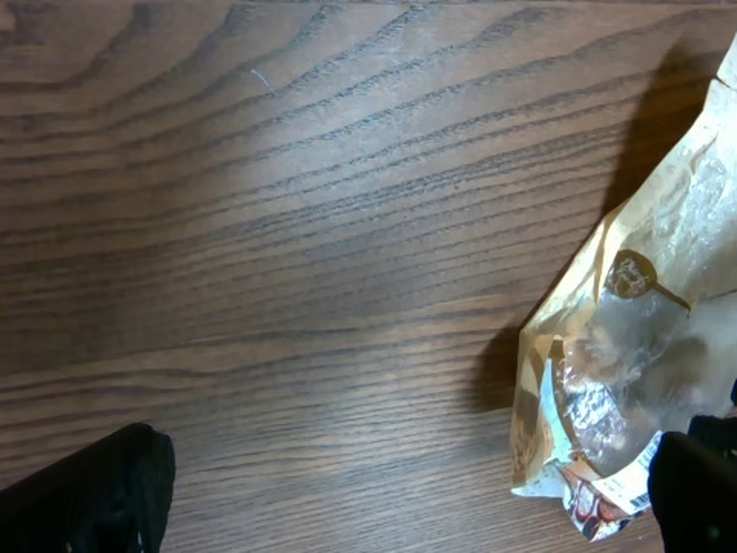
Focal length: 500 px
Question: how much do we shift the wrist sideways to center the fingers on the packet near (657, 321)
A rough figure will do. Write numbers in words.
Answer: One hundred sixteen millimetres right.

Question: What's the forward offset of the packet near (657, 321) from the fingertips along the tool axis? A rough figure will do. Write numbers in words.
Answer: One hundred twenty-five millimetres.

